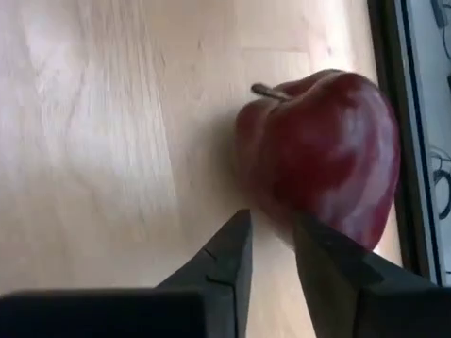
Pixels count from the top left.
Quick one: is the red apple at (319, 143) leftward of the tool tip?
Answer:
no
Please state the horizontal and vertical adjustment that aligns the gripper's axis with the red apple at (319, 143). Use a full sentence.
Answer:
Move the gripper 1.6 cm to the right and 2.6 cm up.
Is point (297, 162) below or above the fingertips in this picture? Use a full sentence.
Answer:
Point (297, 162) appears above the fingertips in the picture.
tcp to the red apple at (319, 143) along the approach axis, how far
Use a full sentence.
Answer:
In the pointing direction, the distance still to close between the jaws and the red apple at (319, 143) is 1.3 cm.
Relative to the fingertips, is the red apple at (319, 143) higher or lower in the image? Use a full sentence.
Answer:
The red apple at (319, 143) is higher in the image.
